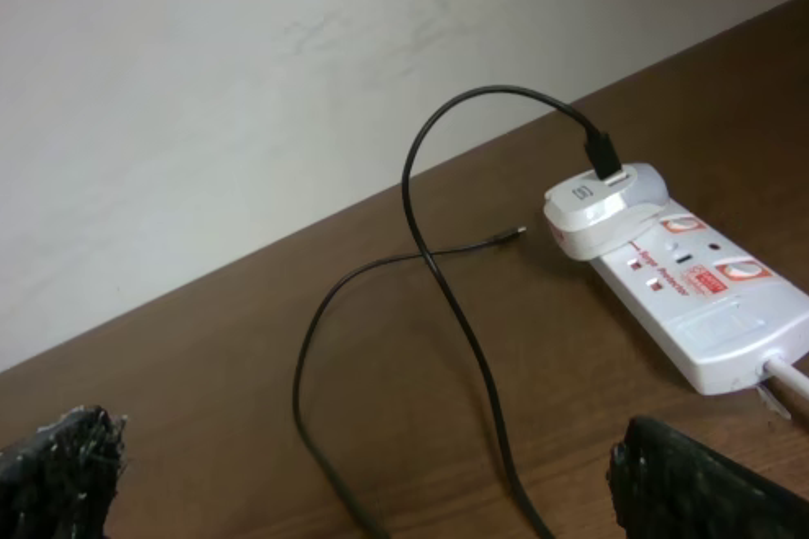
**Question:** Confirm or deny: the white power strip socket at (715, 304) is wider than 50 mm.
A) No
B) Yes
**Answer:** B

**Question:** Report the depth value at the white power strip socket at (715, 304).
A) 141 mm
B) 263 mm
**Answer:** B

